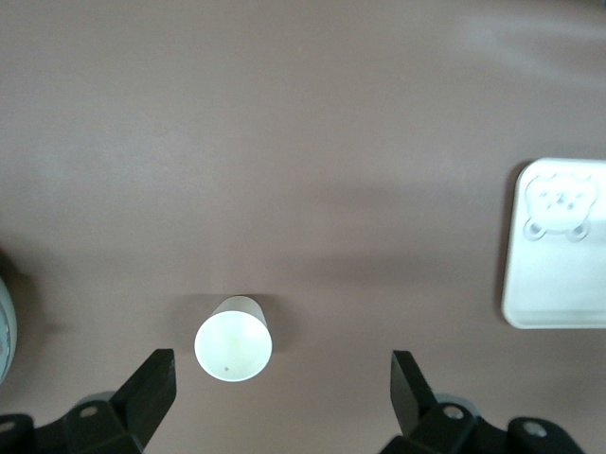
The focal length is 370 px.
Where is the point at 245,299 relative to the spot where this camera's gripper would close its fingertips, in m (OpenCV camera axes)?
(-0.061, 0.019, 0.271)

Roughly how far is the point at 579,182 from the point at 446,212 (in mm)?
184

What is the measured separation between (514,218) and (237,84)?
0.381m

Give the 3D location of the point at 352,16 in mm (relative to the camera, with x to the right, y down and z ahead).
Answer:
(54, -247, 419)

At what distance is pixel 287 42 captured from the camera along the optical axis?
1.364 feet

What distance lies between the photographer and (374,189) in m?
0.450

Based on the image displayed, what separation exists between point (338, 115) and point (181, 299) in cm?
29.0

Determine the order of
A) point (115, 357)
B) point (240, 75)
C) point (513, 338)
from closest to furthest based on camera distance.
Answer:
point (240, 75)
point (115, 357)
point (513, 338)

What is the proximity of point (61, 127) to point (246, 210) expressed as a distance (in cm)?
22.3

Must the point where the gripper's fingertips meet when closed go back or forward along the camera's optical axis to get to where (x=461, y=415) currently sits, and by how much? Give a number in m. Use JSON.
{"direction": "back", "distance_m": 0.061}

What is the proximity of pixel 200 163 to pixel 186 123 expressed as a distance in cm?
4.7

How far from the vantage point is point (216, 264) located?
44.3cm

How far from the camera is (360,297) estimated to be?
0.467m

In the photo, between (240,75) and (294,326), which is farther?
(294,326)

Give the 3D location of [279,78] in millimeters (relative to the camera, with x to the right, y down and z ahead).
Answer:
(-30, -176, 420)

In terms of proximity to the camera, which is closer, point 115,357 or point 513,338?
point 115,357

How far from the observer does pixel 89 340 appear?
1.441ft

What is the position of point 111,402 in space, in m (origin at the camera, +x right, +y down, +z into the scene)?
(-0.062, 0.054, 0.115)

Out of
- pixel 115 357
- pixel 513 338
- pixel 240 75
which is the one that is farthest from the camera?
pixel 513 338

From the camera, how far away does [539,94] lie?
454 millimetres

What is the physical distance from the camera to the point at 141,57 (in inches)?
15.84

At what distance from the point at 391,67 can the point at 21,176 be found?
0.440 meters

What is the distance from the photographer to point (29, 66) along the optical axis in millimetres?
392

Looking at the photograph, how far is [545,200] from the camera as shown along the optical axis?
472 millimetres

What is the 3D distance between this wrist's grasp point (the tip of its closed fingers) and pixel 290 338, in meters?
0.310

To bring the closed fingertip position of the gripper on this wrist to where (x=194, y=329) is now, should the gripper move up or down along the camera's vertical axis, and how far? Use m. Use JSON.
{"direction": "down", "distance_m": 0.059}

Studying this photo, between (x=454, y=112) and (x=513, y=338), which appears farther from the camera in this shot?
(x=513, y=338)
